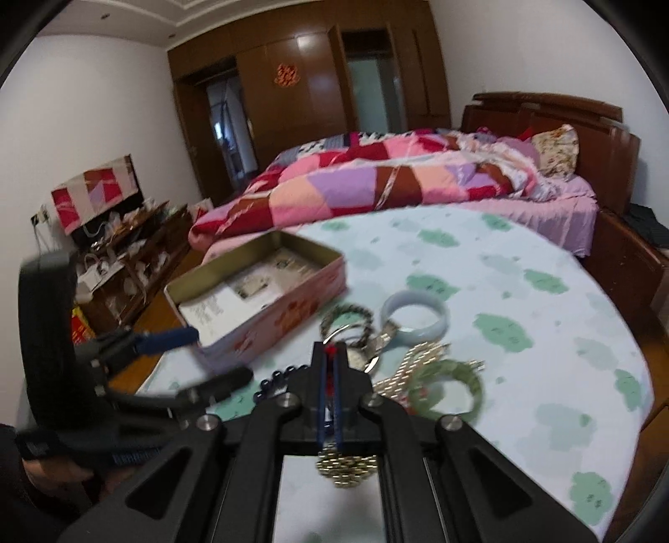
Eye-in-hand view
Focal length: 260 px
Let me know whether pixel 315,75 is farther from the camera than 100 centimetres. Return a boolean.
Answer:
True
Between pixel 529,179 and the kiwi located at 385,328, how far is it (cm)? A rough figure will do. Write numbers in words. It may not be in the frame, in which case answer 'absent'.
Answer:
absent
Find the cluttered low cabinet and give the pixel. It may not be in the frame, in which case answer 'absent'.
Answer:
126,259
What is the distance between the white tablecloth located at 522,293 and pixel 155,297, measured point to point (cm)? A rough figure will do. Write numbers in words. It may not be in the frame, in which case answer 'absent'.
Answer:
Two hundred two centimetres.
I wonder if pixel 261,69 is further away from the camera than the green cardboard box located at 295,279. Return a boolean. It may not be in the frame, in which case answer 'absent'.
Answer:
absent
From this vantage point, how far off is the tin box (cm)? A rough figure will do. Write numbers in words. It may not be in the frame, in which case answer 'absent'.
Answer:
Thirty-four centimetres.
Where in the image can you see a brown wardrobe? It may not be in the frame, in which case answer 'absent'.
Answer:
305,84
